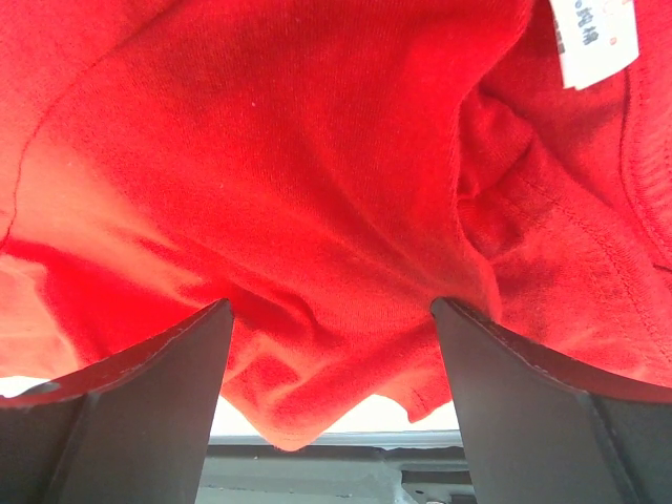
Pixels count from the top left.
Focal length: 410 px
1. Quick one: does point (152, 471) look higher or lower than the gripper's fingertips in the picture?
lower
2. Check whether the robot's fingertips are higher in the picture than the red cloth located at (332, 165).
no
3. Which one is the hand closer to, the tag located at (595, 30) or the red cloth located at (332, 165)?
the red cloth
